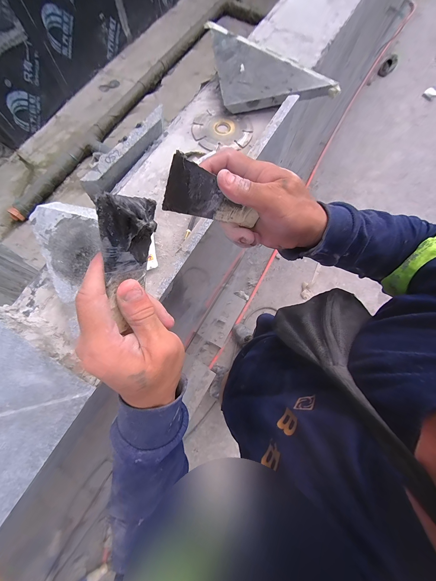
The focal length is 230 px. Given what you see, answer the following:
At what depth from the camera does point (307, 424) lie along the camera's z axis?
0.222 metres

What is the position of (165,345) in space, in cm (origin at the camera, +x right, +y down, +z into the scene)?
(-3.9, 4.1, 17.0)

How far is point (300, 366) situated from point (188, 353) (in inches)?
42.56

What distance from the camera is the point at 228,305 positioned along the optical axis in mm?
1446

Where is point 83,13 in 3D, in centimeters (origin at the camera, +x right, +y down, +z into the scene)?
(-96.8, -199.4, 162.6)

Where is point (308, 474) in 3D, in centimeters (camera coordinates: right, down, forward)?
(7.6, 15.5, 19.0)

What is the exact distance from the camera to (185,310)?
1372 mm

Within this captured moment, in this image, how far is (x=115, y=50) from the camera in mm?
1945

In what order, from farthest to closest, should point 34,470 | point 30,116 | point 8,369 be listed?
point 30,116 > point 8,369 > point 34,470

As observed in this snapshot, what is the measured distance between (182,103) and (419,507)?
100.93 inches

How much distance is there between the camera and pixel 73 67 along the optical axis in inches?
68.85

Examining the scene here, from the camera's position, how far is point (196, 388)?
120.2 centimetres

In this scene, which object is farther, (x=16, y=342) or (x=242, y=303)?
(x=242, y=303)

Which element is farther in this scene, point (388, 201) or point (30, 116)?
point (30, 116)

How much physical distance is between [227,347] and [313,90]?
1228 millimetres

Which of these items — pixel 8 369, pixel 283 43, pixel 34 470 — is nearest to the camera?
pixel 34 470

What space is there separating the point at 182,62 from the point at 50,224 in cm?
235.4

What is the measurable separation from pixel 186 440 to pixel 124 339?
1.230 meters

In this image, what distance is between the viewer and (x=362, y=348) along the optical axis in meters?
0.250

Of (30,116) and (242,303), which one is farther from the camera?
(30,116)

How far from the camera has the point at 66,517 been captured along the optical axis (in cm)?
124.5

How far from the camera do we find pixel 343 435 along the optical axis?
0.617 feet

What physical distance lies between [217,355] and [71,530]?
121.4cm
